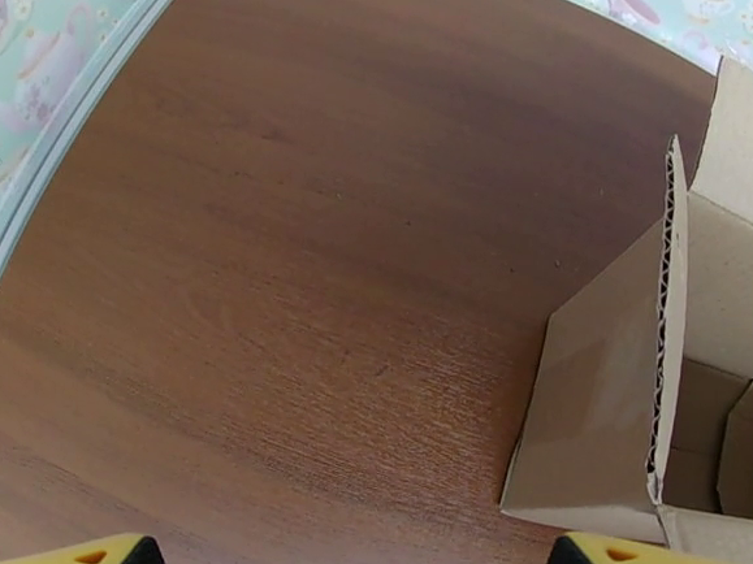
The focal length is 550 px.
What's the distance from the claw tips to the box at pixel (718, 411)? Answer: I estimate 36.0 centimeters.
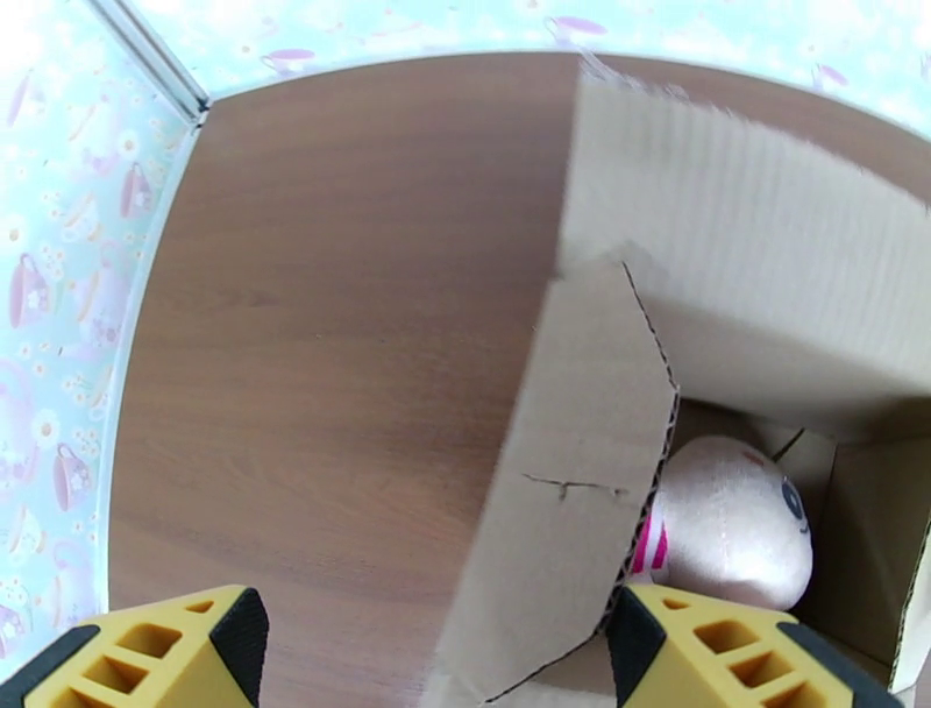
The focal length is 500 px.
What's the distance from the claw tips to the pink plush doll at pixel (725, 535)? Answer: I estimate 15.8 centimeters.
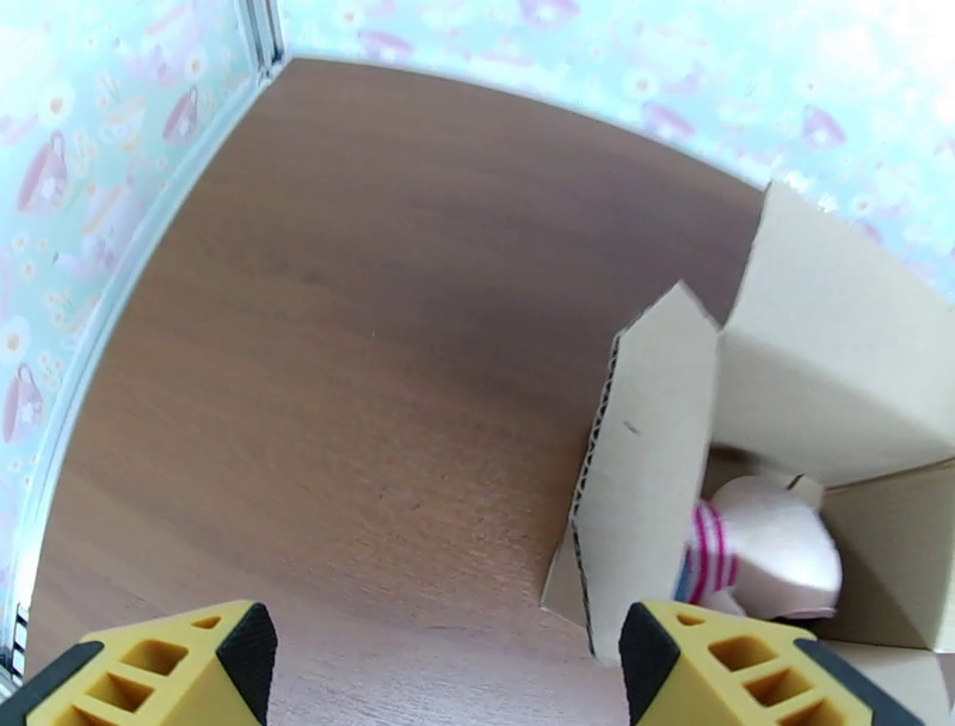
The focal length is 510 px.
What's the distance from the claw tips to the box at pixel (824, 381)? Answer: I estimate 19.7 centimeters.
